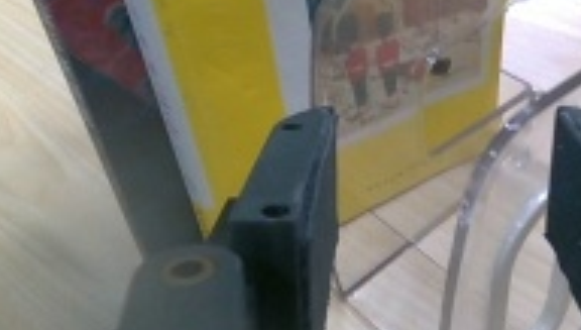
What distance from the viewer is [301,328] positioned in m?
0.078

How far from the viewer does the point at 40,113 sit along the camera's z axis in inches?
15.36

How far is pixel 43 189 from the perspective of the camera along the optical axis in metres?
0.347

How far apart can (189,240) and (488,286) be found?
15.4 cm

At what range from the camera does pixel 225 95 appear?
22.5 cm

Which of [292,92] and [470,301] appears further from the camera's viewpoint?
[292,92]

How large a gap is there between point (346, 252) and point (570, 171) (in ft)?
0.673

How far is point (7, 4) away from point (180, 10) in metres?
0.333

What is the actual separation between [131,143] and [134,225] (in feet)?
0.130

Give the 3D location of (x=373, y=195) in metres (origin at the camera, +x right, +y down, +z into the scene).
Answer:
(0.037, 0.013, 0.289)

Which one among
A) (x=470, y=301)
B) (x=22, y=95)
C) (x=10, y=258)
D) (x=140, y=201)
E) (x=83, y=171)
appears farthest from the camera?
(x=22, y=95)

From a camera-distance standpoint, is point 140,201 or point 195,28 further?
point 140,201

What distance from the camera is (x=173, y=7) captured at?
0.653 feet

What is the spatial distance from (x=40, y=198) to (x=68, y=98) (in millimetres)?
78

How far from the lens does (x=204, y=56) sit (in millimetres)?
213

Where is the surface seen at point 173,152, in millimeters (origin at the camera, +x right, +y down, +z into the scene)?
(-42, -5, 252)

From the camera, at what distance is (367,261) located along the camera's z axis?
0.287 metres

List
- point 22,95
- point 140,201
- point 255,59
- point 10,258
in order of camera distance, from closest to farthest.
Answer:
point 255,59, point 140,201, point 10,258, point 22,95

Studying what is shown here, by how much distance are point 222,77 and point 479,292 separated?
0.111 metres

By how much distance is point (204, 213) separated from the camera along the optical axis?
0.258 metres

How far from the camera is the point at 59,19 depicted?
0.691 feet

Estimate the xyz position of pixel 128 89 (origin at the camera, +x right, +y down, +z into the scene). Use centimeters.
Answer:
(-5.3, -2.6, 23.1)

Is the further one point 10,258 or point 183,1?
point 10,258
